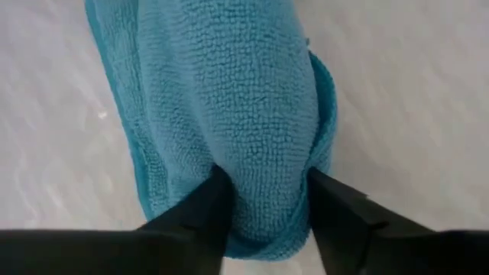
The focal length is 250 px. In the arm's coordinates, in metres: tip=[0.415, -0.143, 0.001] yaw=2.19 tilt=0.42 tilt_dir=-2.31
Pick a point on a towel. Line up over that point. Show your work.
Towel: pixel (223, 88)
Going straight down, the gripper lands at: (269, 182)
Offset right in the image: about -0.015 m
Offset up in the image: about 0.035 m
Image right, in the arm's axes = (cos(yaw), sin(yaw)) = (cos(2.19), sin(2.19)) = (-0.580, 0.814)
Image up, in the arm's axes = (-sin(yaw), cos(yaw)) = (-0.814, -0.580)
Move = offset right * image right + offset up * image up = -0.015 * (-0.580, 0.814) + 0.035 * (-0.814, -0.580) = (-0.020, -0.033) m
New position = tip + move = (0.415, -0.143) + (-0.020, -0.033) = (0.395, -0.176) m
Distance to move = sqrt((-0.020)^2 + (-0.033)^2) = 0.039 m
Lined up before moving (within 0.02 m)? 0.039 >= 0.02, so no
